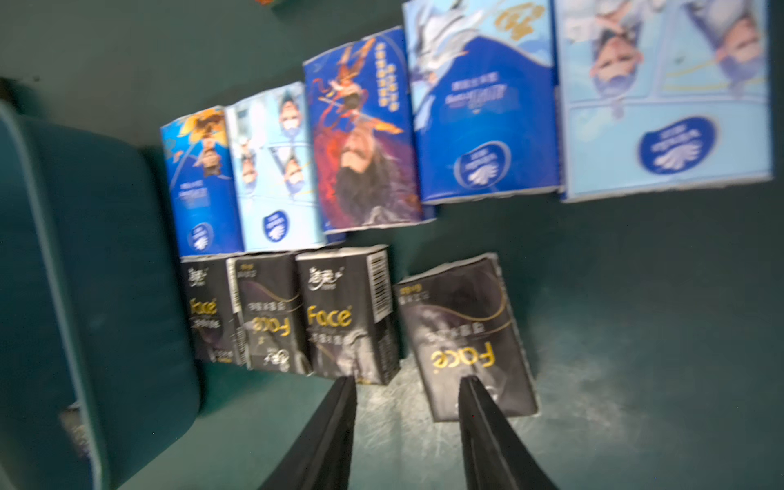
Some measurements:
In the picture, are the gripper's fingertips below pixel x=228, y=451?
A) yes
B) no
B) no
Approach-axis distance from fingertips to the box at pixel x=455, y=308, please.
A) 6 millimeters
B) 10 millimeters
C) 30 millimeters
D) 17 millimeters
C) 30 millimeters
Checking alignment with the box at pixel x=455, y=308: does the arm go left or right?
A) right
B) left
A) right
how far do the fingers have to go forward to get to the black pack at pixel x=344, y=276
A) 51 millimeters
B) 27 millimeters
A) 51 millimeters
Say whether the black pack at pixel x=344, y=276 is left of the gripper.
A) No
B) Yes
B) Yes
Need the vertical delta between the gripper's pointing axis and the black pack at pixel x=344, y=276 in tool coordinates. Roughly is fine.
up by 13 millimeters
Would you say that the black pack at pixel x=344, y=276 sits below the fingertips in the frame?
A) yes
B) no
B) no
